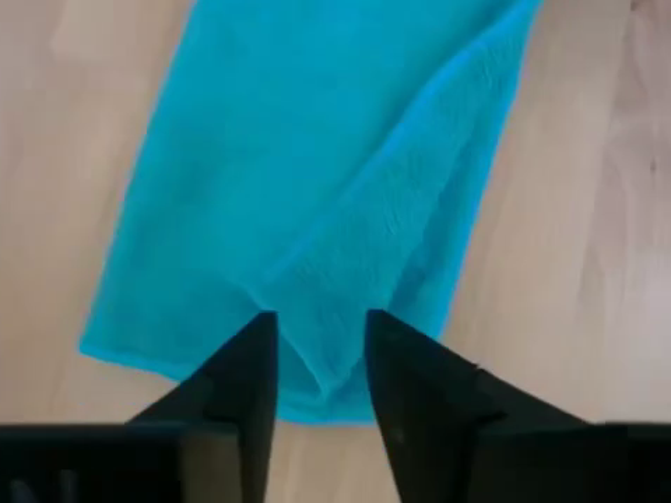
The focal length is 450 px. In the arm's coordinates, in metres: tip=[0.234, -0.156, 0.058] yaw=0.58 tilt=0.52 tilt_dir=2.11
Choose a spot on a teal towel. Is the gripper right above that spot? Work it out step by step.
Teal towel: pixel (318, 152)
Where the gripper would land: (298, 335)
Gap right in the image ≈ 0.009 m
Gap up in the image ≈ 0.073 m
Image right, in the arm's axes = (cos(yaw), sin(yaw)) = (cos(0.58), sin(0.58)) = (0.836, 0.548)
Image up, in the arm's axes = (-sin(yaw), cos(yaw)) = (-0.548, 0.836)
Move = gap right × image right + gap up × image up = 0.009 × (0.836, 0.548) + 0.073 × (-0.548, 0.836) = (-0.032, 0.066) m
New position = tip + move = (0.234, -0.156) + (-0.032, 0.066) = (0.202, -0.090) m
Distance to move = √((-0.032)² + 0.066²) = 0.073 m
Lined up (within 0.02 m)? 0.073 ≥ 0.02, so no
